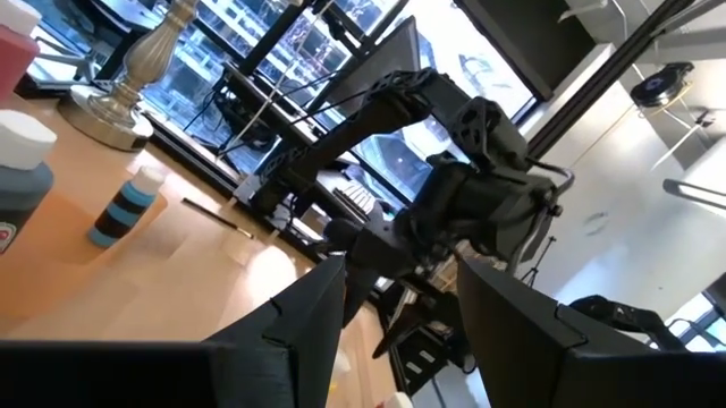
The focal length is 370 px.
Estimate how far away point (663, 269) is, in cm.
300.9
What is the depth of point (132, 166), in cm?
58.3
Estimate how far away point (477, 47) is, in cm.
353.3
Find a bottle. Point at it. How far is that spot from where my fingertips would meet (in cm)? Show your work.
Where the fingertips would meet: at (400, 272), depth ≈ 11.0 cm
Bottle: at (134, 197), depth ≈ 39.2 cm
Forward = object depth - fingertip depth = 39.2 - 11.0 = 28.2 cm
Right of the fingertips ≈ -26.0 cm
Down from the fingertips ≈ -3.0 cm
Distance = √(forward² + right² + down²) = √(28.2² + (-26.0)² + (-3.0)²) = 38.5 cm
